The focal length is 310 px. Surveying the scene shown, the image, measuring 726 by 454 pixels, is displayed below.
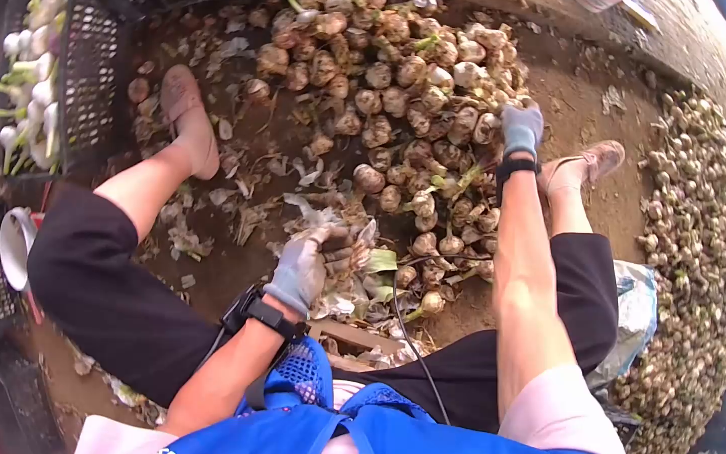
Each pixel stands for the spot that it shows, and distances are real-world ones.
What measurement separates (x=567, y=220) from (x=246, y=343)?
0.564m

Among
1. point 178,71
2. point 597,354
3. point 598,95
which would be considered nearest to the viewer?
point 597,354

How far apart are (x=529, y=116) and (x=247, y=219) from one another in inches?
21.63

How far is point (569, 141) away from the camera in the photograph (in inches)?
25.96

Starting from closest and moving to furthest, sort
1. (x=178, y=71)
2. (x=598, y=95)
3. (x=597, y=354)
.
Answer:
1. (x=597, y=354)
2. (x=178, y=71)
3. (x=598, y=95)

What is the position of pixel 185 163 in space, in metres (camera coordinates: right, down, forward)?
(-0.289, -0.101, 0.442)

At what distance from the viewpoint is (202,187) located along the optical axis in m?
0.598

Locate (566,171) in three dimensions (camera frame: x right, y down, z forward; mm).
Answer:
(435, -114, 557)

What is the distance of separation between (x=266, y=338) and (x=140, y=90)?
56.4 centimetres

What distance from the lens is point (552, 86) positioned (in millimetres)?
623

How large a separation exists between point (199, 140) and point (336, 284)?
14.67 inches

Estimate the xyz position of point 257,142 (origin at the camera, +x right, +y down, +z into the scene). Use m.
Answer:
(-0.210, -0.167, 0.580)

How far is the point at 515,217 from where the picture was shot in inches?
14.22

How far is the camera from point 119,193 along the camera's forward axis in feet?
1.065

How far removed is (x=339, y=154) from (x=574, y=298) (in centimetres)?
48.7

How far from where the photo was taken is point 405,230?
2.052 ft

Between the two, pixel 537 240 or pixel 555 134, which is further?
pixel 555 134

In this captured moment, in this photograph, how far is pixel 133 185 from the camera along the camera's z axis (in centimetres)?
34.2

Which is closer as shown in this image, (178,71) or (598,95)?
(178,71)

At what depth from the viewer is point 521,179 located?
0.377 meters

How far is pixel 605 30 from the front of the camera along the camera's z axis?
535 millimetres

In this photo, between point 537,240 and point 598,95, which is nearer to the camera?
point 537,240

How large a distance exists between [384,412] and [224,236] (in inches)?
19.90
